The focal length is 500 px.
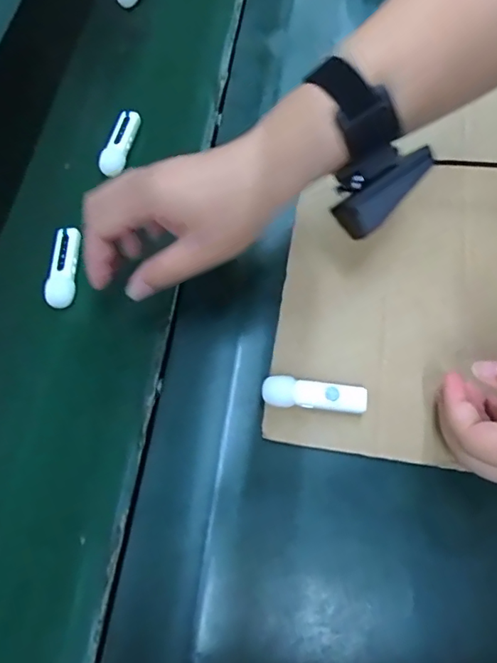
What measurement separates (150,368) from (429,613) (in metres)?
0.227

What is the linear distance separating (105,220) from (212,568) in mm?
209

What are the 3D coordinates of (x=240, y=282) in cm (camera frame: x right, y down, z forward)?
(-0.5, -3.6, 36.4)

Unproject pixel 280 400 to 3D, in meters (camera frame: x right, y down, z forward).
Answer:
(0.020, 0.043, 0.313)

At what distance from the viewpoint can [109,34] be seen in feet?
1.648

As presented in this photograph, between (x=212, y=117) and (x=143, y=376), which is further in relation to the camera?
(x=212, y=117)

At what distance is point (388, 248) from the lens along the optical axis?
37.5 cm

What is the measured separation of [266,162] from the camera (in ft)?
0.899

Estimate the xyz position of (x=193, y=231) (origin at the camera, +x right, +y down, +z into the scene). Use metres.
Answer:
(-0.031, -0.057, 0.284)

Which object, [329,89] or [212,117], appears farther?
[212,117]

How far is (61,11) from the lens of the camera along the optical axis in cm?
55.5

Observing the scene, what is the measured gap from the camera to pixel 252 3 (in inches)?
19.43

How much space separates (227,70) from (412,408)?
350 millimetres

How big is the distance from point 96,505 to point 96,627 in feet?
0.219

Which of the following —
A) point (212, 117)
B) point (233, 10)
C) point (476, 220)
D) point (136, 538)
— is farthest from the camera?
point (233, 10)

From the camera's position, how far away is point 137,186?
0.966 feet

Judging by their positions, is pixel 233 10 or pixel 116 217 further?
pixel 233 10

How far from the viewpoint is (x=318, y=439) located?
1.032ft

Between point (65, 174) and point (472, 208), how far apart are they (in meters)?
0.339

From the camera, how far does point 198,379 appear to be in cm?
34.4

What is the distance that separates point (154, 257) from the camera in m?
0.297

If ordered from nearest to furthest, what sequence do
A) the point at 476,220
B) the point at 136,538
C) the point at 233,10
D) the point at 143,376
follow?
the point at 136,538 < the point at 143,376 < the point at 476,220 < the point at 233,10

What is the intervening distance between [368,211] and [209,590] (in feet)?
0.803
